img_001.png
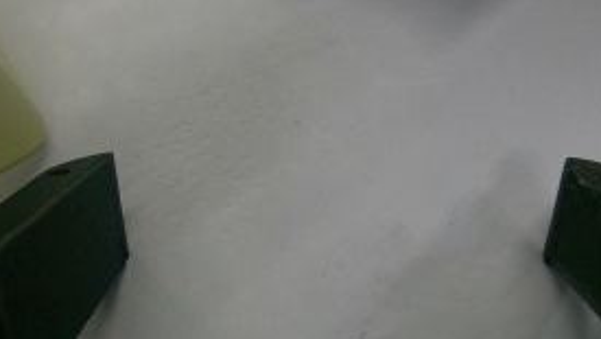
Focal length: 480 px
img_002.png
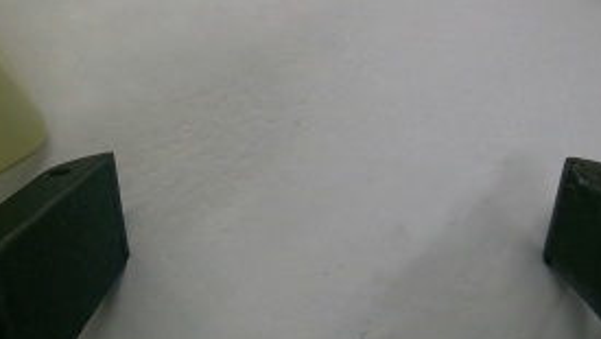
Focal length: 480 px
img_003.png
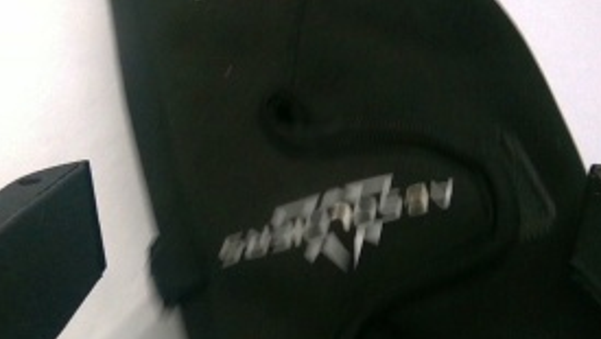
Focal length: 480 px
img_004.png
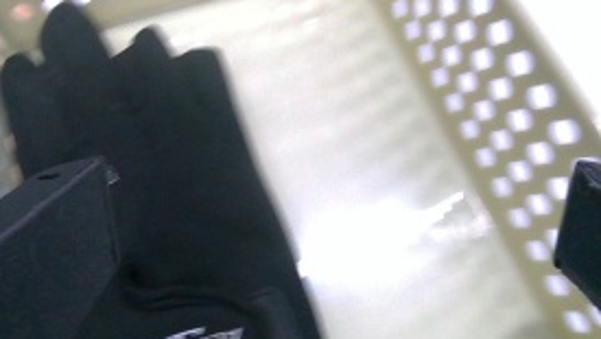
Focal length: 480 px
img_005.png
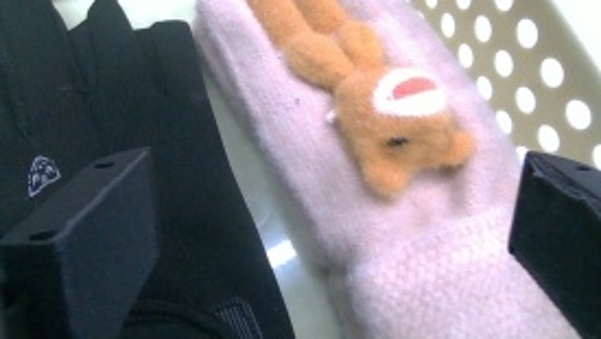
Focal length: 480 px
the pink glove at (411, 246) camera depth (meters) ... 0.14
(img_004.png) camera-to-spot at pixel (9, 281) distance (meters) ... 0.06
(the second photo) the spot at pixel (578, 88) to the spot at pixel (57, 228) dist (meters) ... 0.12
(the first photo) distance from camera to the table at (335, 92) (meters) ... 0.12
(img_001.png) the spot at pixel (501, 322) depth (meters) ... 0.09
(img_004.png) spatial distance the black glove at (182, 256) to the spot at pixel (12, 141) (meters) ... 0.10
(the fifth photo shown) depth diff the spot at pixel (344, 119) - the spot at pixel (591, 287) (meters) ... 0.07
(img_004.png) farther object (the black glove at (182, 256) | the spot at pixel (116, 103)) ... spot at pixel (116, 103)
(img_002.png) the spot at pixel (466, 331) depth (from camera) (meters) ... 0.09
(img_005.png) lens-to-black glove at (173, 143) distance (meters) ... 0.17
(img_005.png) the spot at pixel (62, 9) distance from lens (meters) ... 0.22
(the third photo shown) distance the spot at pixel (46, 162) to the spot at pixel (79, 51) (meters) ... 0.04
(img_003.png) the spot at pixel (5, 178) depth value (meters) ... 0.14
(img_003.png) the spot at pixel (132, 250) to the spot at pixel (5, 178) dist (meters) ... 0.04
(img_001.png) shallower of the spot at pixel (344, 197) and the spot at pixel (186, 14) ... spot at pixel (344, 197)
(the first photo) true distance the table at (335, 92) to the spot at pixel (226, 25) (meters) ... 0.03
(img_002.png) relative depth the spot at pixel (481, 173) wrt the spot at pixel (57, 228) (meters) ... 0.04
